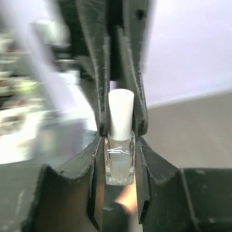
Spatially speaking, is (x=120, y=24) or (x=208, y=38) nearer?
(x=120, y=24)

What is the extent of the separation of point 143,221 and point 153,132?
636 millimetres

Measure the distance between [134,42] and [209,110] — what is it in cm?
70.9

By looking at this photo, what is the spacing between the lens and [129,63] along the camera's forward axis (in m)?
0.116

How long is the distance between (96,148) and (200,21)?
2.556 feet

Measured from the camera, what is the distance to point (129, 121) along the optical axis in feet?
0.390

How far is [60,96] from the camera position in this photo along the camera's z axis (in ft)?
2.816

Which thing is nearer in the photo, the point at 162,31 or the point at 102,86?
the point at 102,86

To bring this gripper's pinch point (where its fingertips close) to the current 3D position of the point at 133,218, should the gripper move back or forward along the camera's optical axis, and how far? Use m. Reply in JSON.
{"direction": "forward", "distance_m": 0.340}

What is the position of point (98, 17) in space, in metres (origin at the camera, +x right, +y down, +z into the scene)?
(-0.011, -0.061, 0.117)

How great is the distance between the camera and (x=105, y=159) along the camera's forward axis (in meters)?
0.124

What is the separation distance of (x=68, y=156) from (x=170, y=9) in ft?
2.127

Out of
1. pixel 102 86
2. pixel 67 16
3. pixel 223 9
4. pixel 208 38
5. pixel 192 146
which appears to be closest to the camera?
pixel 102 86

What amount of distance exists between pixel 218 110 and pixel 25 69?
0.777 meters

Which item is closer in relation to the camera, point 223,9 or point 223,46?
point 223,9

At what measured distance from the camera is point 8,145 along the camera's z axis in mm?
732

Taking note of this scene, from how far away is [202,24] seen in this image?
70.6 centimetres

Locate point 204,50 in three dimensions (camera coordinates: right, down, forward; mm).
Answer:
(374, -276, 775)

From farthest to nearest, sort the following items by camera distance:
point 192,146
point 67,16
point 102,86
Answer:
point 192,146 → point 67,16 → point 102,86

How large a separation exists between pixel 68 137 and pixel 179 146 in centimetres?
42.6

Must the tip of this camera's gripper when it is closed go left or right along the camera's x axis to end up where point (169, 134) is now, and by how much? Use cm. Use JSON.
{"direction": "right", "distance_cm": 19.1}

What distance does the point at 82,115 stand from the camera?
85.6 centimetres

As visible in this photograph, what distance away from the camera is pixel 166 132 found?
2.261ft

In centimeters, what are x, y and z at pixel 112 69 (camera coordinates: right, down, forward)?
(-0.2, -3.3, 13.7)

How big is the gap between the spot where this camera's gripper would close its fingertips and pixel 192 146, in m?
0.542

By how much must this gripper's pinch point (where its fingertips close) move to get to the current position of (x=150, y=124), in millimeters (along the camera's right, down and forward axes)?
(132, 13, 588)

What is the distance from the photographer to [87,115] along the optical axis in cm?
85.0
